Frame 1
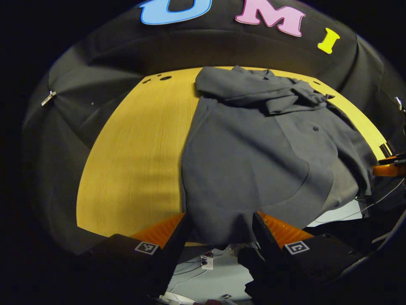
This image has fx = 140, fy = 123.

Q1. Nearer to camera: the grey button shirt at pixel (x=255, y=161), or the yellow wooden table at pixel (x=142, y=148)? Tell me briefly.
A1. The grey button shirt, by the look of it.

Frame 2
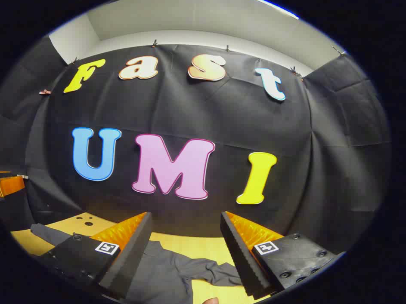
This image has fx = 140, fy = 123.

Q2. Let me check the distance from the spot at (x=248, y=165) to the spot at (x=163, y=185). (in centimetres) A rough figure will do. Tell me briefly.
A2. Straight line: 42 cm.

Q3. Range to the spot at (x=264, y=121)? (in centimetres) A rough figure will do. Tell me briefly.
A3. I'd estimate 67 cm.

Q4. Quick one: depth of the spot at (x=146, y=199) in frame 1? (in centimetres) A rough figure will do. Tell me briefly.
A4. Somewhere near 18 cm.

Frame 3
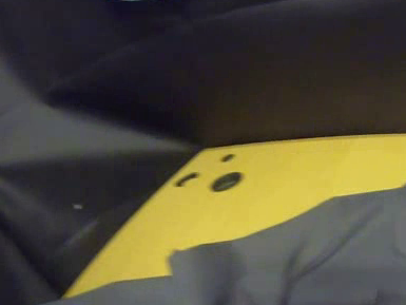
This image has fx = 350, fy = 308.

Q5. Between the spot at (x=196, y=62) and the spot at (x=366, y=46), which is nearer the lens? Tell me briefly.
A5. The spot at (x=366, y=46) is in front.

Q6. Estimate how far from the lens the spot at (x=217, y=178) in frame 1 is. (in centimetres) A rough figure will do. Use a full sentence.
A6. The camera is 19 cm from the spot at (x=217, y=178) in frame 1.

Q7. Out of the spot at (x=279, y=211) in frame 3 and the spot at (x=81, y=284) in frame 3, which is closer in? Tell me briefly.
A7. The spot at (x=279, y=211) in frame 3 is closer.

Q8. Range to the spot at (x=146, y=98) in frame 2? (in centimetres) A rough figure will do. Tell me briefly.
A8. Approximately 59 cm.

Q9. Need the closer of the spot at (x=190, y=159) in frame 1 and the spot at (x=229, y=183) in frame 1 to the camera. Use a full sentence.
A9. It looks like the spot at (x=229, y=183) in frame 1 is nearer.

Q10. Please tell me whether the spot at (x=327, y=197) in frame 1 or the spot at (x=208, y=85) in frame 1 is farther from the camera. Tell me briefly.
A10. The spot at (x=208, y=85) in frame 1 is further away.

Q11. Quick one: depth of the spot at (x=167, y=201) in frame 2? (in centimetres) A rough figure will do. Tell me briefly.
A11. Maybe 62 cm.

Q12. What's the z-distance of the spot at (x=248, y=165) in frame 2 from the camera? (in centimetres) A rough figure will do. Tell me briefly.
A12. Close to 66 cm.

